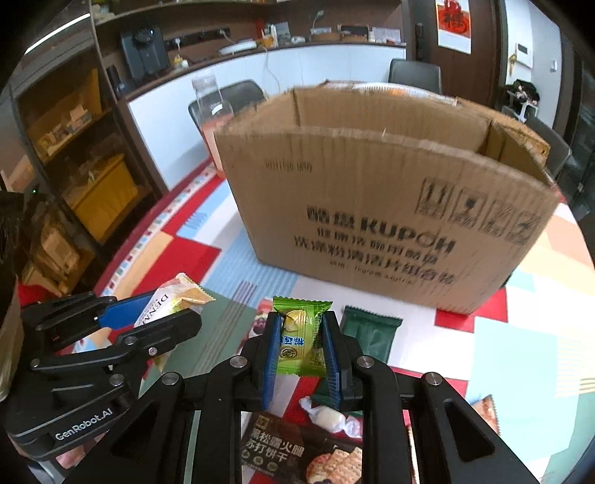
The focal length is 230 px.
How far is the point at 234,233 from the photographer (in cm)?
29.0

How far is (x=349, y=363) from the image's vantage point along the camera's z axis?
0.242ft

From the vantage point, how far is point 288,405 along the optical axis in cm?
16.0

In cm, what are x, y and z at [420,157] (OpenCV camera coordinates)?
(5.8, -4.8, 9.3)

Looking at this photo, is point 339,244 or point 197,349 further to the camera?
point 197,349

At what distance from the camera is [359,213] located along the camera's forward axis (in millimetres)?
138

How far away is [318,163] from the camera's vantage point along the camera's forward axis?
12.1cm

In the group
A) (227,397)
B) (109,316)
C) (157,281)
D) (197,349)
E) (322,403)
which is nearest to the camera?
(227,397)

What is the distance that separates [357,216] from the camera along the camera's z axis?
0.464 feet

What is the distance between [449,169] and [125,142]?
3.824 ft

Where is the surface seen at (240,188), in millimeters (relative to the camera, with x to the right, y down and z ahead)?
(-46, -51, 164)

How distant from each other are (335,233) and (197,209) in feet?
0.87

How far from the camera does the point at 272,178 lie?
0.14 metres

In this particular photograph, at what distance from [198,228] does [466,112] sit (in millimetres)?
366

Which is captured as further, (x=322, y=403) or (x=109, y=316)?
(x=322, y=403)

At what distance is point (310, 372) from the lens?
10.3cm

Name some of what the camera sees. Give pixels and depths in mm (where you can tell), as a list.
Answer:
- white packet [174,298]: 122 mm
- box [390,209]: 125 mm
- black cracker pack [297,454]
- white wrapped candy [329,417]: 143 mm
- dark green packet [368,335]: 179 mm
- green snack packet [299,335]: 104 mm

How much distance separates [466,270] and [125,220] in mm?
1203
